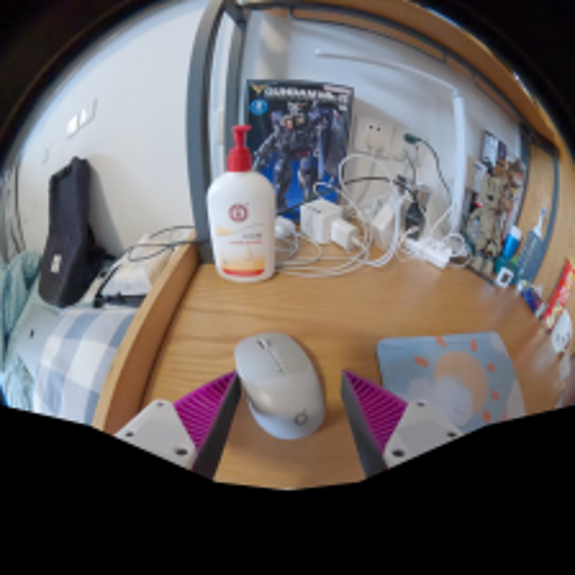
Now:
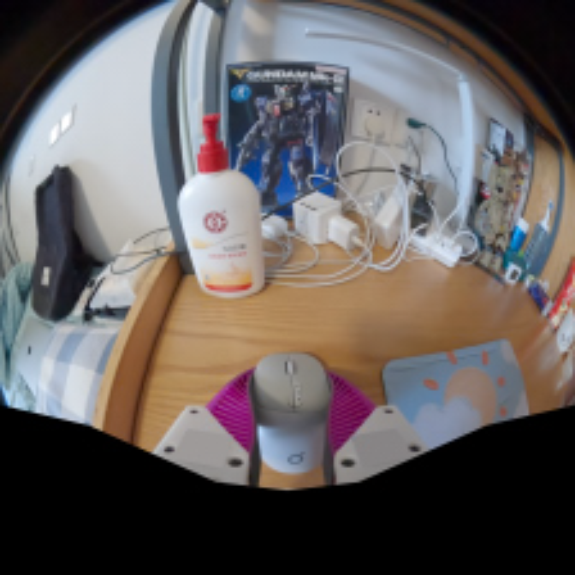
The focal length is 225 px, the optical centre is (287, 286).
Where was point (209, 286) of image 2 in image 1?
[225, 270]
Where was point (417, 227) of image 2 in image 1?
[408, 229]
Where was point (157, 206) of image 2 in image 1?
[173, 205]
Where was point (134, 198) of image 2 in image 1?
[151, 197]
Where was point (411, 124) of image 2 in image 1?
[408, 139]
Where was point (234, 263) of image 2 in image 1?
[251, 249]
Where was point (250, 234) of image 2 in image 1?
[266, 226]
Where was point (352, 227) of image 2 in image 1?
[352, 228]
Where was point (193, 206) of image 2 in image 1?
[221, 198]
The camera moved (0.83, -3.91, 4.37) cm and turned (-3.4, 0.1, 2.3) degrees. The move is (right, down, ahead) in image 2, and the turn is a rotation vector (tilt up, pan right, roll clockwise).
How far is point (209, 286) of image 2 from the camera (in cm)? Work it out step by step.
Same point in image 1: (225, 270)
Lens distortion: small
Corrected for the turn = (225, 270) rotated by (3.4, -0.1, -2.3) degrees = (223, 259)
Shift in y = 259 - 286 = -27 px
Pixels from centre = 259 - 286 = -27 px
Depth = (focal length · move down - pixels from centre · move ahead) / shift = (225 · (-3.91) - (-27) · 4.37) / (-27) = (-879.75 - (-117.99)) / (-27) = -761.76 / (-27) = 28.2 cm
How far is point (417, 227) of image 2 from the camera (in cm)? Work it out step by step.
Same point in image 1: (408, 229)
Lens distortion: too large to triangulate
Estimated depth ≈ 36.1 cm
